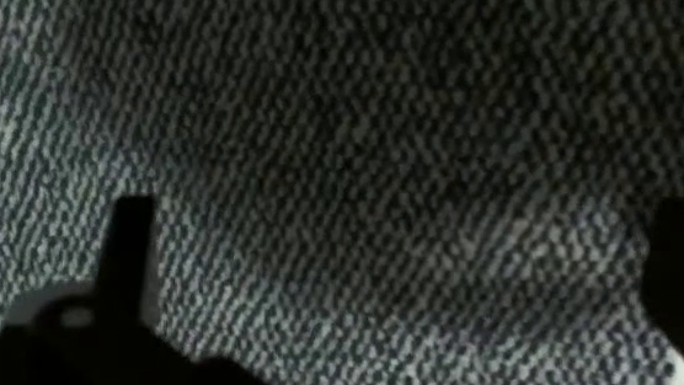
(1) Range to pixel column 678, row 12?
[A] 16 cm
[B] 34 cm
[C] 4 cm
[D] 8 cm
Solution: A
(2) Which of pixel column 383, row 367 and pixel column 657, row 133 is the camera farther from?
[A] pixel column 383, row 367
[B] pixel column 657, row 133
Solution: A
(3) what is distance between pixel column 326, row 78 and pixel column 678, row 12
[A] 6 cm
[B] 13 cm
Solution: A
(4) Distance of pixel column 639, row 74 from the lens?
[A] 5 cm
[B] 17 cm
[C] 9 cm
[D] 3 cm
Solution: B
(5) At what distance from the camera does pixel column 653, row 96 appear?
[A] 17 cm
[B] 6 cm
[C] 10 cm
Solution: A
